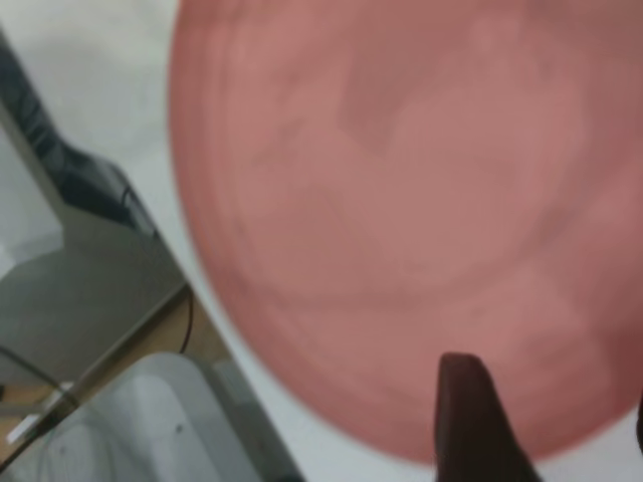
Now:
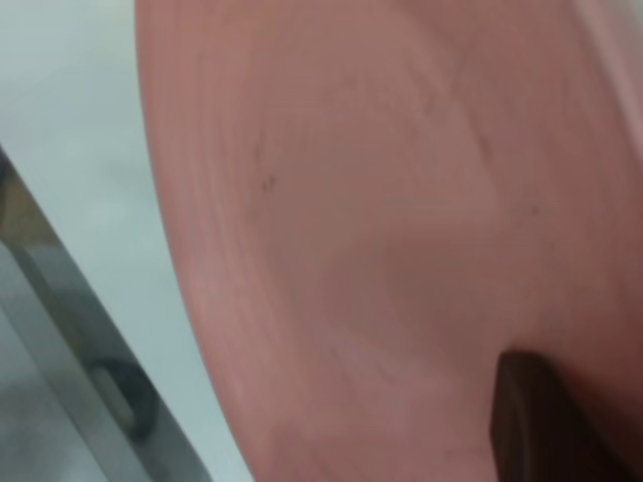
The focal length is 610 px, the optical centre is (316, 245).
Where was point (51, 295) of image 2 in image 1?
[237, 410]
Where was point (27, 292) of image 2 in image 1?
[216, 409]
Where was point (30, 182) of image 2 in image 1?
[222, 325]
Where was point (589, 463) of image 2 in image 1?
on the gripper
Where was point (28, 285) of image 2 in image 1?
[217, 402]
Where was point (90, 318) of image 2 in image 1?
[272, 431]
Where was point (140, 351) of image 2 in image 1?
out of view
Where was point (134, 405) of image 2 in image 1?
out of view
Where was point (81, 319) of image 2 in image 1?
[264, 433]
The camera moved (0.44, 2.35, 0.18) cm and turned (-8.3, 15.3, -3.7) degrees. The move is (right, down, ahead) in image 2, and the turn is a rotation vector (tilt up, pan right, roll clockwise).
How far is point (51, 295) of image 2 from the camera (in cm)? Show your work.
Same point in image 1: (237, 410)
Lens distortion: small
With the camera's turn undone = (237, 410) rotated by (8.3, -15.3, 3.7) degrees = (57, 315)
Shift in y = 315 - 295 = 20 px
Pixels from centre = 315 - 245 = 70 px
Depth = (focal length * move down - pixels from centre * move ahead) / shift = (610 * 2.35 - 70 * 0.18) / 20 = (1433.5 - 12.6) / 20 = 1420.9 / 20 = 71.0 cm
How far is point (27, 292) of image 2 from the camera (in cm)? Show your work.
Same point in image 1: (216, 409)
Lens distortion: small
With the camera's turn undone = (216, 409) rotated by (8.3, -15.3, 3.7) degrees = (34, 314)
Shift in y = 314 - 292 = 22 px
Pixels from centre = 314 - 245 = 69 px
Depth = (focal length * move down - pixels from centre * move ahead) / shift = (610 * 2.35 - 69 * 0.18) / 22 = (1433.5 - 12.42) / 22 = 1421.08 / 22 = 64.6 cm
